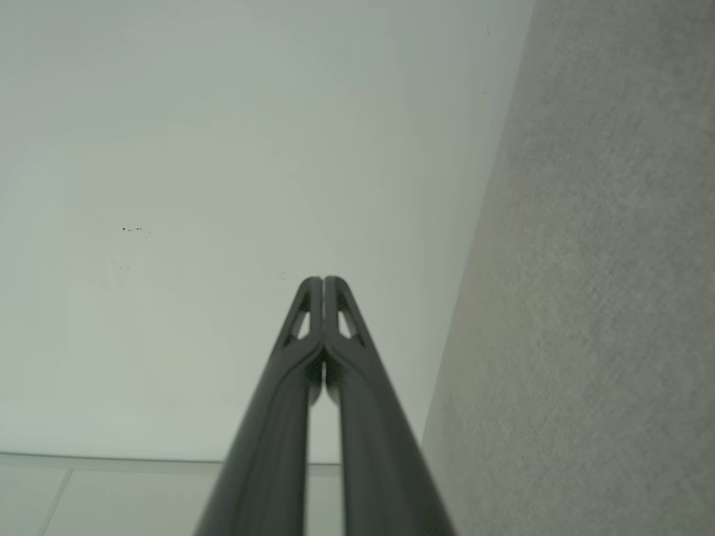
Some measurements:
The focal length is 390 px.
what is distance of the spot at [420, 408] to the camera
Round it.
90 centimetres
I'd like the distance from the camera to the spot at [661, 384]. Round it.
18 centimetres
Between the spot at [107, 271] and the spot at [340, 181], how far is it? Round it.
44 centimetres
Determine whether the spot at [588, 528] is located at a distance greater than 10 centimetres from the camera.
yep
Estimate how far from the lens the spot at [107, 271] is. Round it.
65 centimetres
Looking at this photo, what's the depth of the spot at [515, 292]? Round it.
31 centimetres
